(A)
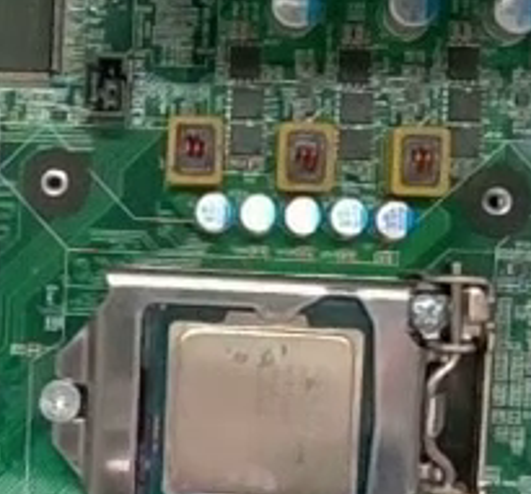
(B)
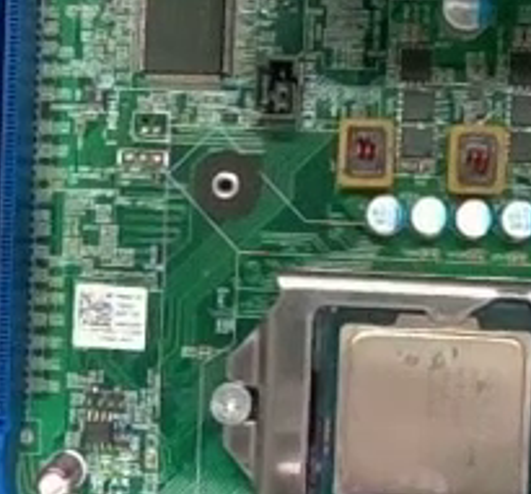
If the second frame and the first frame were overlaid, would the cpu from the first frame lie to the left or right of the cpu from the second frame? Left
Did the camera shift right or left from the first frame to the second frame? Left
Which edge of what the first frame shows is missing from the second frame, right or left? Right
